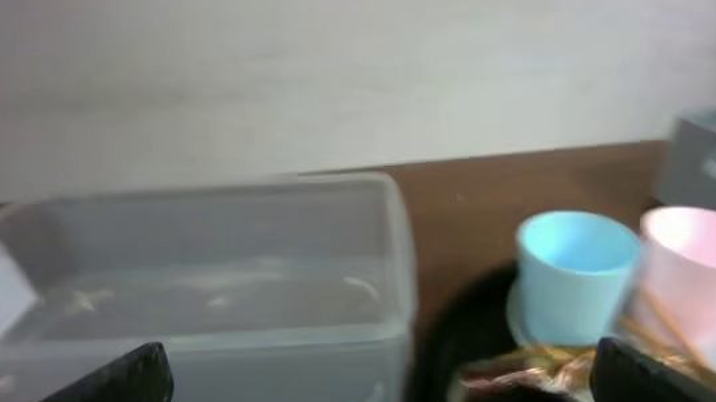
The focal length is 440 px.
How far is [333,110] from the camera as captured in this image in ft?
1.995

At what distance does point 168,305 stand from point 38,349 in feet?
0.581

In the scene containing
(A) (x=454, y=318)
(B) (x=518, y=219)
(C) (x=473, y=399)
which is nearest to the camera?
(C) (x=473, y=399)

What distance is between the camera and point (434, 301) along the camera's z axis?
37.8cm

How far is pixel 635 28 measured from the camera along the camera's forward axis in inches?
23.16

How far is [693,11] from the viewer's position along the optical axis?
583mm

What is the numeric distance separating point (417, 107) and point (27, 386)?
51.3 centimetres

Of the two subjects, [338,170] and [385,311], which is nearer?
[385,311]

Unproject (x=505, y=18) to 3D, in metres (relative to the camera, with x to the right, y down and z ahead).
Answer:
(0.197, -0.244, 0.569)

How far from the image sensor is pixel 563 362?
0.270 meters

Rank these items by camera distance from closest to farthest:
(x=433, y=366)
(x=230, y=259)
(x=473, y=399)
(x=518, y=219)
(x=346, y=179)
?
(x=473, y=399), (x=433, y=366), (x=346, y=179), (x=230, y=259), (x=518, y=219)

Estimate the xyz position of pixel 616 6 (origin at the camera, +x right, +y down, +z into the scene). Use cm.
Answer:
(35.3, -26.7, 57.2)

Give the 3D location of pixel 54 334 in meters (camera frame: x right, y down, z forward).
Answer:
(-0.257, 0.113, 0.378)

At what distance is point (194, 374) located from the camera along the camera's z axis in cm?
24.0

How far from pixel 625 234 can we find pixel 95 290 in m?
0.464

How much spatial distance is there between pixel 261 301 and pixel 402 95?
1.145 ft

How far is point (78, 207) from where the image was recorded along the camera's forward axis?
16.01 inches

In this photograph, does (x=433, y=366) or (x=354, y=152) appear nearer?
(x=433, y=366)

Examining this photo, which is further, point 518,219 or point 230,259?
point 518,219

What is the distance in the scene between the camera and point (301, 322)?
0.371 meters

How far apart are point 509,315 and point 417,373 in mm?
97

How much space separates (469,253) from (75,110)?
1.724 feet

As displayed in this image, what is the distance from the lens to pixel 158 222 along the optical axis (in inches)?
16.34
